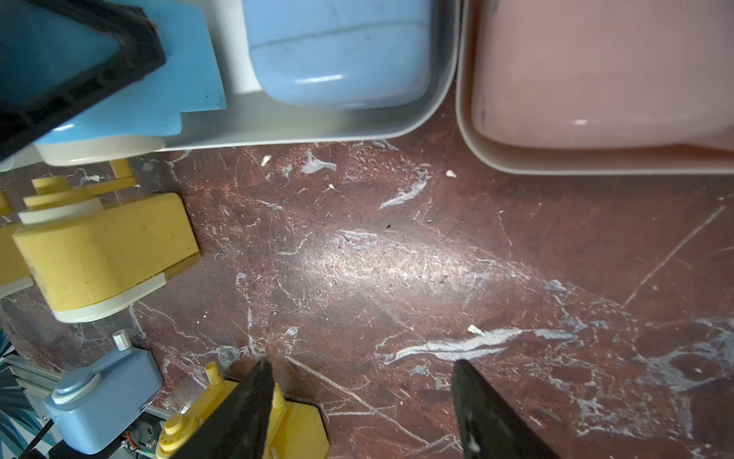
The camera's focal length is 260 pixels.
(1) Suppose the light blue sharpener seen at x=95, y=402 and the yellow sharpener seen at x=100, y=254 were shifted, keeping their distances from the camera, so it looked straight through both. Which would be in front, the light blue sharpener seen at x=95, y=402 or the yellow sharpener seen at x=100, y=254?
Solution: the yellow sharpener
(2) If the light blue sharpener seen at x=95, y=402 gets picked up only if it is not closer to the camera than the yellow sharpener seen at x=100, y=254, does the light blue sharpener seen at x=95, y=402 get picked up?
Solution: yes
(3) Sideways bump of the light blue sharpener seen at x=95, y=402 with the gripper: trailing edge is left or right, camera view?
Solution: right
